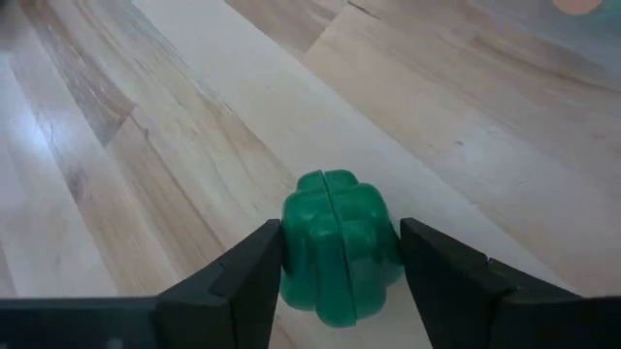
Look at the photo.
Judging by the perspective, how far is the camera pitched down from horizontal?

around 64 deg

